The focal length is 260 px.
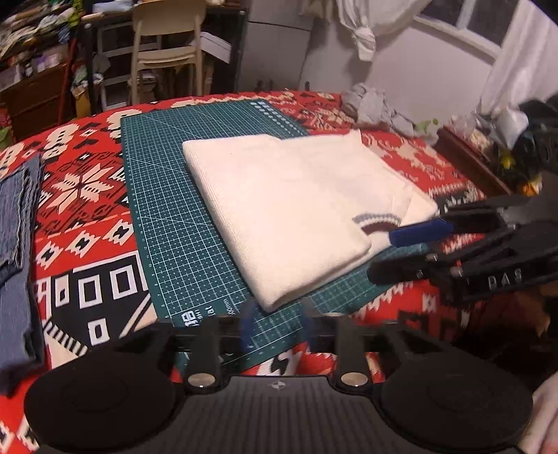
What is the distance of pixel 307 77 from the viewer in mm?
1691

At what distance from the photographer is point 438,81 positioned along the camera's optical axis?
3.112ft

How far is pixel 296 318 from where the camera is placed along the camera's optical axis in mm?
202

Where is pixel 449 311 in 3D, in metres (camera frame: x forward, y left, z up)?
(0.232, -0.186, -0.073)

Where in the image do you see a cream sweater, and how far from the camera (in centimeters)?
(296, 210), 24.3 centimeters

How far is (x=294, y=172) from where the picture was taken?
283 millimetres

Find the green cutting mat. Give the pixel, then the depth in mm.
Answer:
(167,217), 242 mm

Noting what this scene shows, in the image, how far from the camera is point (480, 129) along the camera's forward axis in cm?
71.9

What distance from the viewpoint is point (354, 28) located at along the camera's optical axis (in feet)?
3.631

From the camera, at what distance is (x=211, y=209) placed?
9.06 inches

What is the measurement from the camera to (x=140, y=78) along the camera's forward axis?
45.74 inches

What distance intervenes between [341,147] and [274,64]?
1.546 meters

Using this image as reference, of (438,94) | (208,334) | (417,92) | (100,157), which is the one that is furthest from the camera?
(417,92)

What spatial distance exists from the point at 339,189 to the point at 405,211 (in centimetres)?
9.6

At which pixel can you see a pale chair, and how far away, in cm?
[167, 52], 99.0 cm

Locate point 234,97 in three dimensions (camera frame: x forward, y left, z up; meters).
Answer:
(0.491, 0.097, 0.315)

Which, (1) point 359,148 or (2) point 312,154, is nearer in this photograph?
(2) point 312,154

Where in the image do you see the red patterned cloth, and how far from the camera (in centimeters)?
[87, 182], 25.3 centimeters

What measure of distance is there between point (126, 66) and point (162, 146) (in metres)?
1.660

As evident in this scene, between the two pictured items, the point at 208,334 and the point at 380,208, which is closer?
the point at 208,334

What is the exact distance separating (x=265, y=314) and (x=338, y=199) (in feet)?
0.496
